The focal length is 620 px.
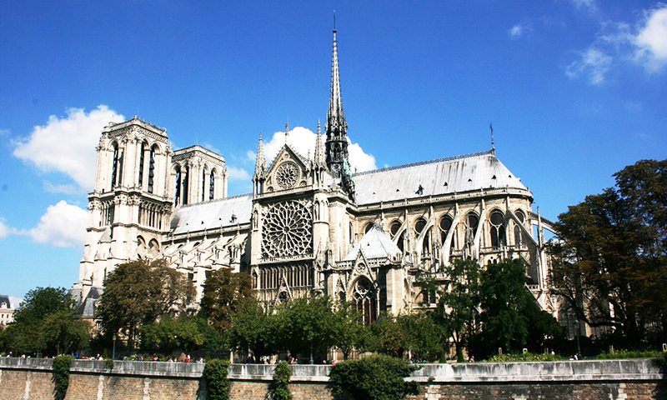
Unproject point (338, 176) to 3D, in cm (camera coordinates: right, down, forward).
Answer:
(46, -240, 6297)

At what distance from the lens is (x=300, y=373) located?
30547 millimetres

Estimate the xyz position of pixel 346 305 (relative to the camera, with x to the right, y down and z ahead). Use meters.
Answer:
(0.83, 6.79, 40.16)

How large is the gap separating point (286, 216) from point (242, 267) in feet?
27.9

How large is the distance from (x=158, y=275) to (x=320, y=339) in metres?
23.1

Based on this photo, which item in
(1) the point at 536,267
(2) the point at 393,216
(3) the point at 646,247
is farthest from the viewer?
(2) the point at 393,216

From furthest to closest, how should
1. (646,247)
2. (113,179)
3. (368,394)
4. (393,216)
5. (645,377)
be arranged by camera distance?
(113,179), (393,216), (646,247), (368,394), (645,377)

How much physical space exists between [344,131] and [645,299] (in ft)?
127

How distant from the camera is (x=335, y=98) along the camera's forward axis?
6869cm

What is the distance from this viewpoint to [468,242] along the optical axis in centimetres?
5250

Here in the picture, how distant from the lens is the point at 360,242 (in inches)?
1940

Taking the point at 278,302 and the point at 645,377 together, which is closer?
the point at 645,377

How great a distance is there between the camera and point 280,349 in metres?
38.8

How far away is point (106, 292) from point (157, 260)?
18.5ft

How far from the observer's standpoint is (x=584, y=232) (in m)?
40.9

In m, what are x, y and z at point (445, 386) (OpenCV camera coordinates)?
(4.93, 8.19, 27.41)

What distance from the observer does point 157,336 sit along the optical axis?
48094 mm

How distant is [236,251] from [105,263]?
17997 millimetres

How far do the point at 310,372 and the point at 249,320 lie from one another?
11488 millimetres

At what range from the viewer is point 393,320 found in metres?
40.3

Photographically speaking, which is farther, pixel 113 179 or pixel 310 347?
pixel 113 179

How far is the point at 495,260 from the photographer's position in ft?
155

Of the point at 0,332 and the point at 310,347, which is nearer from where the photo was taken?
the point at 310,347
